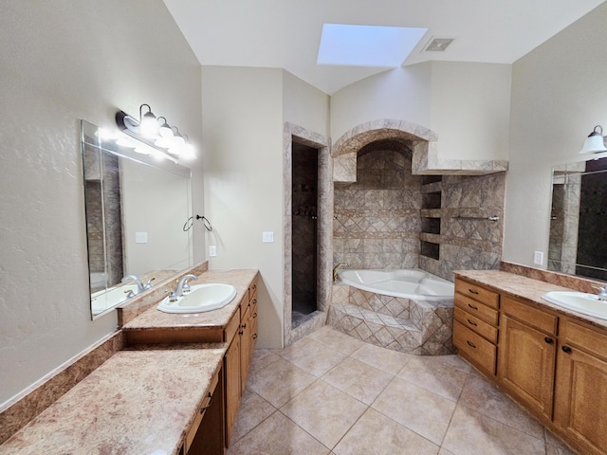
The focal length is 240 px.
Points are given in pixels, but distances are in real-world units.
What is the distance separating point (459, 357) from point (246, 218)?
256 centimetres

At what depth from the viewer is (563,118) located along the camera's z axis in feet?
6.31

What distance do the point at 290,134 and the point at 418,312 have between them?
2.30 m

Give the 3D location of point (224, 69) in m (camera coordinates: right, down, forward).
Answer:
(-0.79, -1.57, 2.36)

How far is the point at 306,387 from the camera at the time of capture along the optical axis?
6.47 feet

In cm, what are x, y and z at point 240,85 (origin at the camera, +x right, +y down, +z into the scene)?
(-63, -142, 238)

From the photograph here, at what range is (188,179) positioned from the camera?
6.86 feet

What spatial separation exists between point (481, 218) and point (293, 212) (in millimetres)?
2519

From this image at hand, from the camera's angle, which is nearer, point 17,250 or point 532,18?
point 17,250

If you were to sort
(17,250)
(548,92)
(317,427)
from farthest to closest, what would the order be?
(548,92) > (317,427) > (17,250)

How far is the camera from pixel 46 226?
0.84 meters

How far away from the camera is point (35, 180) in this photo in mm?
805

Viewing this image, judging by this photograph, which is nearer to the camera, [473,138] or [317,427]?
[317,427]

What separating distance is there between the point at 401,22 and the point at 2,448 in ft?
9.65

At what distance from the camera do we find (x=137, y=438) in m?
0.66

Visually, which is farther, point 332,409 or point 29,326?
point 332,409

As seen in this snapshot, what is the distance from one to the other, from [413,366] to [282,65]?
10.4ft

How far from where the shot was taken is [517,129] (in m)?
2.32

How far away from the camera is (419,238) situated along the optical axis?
3.98 metres

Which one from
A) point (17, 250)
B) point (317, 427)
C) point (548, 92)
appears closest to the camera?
point (17, 250)

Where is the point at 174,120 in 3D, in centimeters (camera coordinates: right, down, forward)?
(-101, -83, 186)

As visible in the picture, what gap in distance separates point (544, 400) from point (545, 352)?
1.03 ft

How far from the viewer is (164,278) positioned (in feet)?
5.55
